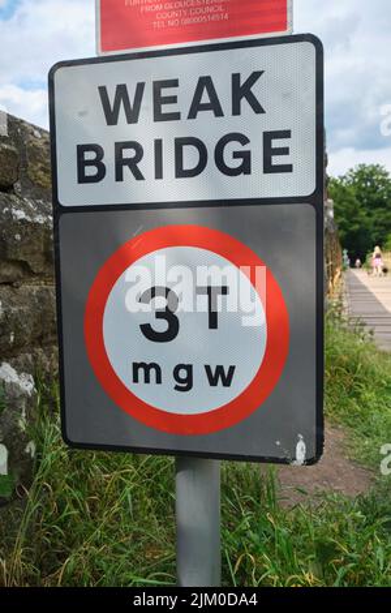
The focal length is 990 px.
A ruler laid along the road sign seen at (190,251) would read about 0.87 m.
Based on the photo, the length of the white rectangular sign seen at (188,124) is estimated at 0.58 m.
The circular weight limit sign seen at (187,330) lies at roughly 2.15 m from the camera.
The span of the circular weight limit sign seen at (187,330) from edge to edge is 0.46 m.
